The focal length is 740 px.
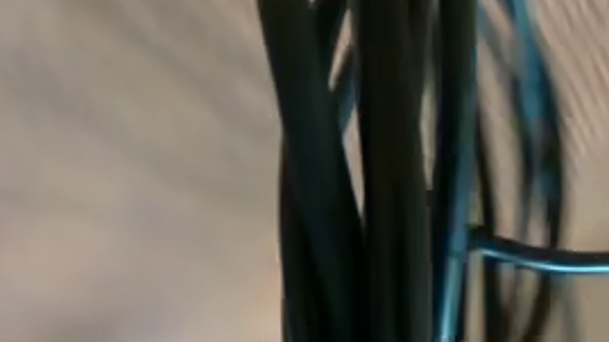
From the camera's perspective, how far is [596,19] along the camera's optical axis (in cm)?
45.5

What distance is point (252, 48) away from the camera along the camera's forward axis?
353 millimetres

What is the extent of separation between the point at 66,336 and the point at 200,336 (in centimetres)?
12.1

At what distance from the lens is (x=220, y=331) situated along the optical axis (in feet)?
2.002

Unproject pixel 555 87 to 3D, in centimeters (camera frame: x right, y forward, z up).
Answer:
(18.0, 50.9, 6.0)

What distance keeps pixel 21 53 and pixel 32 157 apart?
6.6cm

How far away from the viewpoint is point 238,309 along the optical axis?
592mm

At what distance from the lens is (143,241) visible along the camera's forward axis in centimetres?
45.3

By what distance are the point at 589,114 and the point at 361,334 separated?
545 mm

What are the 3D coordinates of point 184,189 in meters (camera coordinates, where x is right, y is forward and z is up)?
(-0.065, 0.424, -0.010)

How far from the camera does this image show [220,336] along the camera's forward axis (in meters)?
0.619

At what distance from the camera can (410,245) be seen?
7.6 cm

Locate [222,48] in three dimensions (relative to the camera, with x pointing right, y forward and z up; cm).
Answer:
(-3.6, 34.4, 5.6)

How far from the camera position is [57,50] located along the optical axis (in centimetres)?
30.9

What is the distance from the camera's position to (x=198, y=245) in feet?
1.582

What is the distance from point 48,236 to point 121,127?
0.086 m
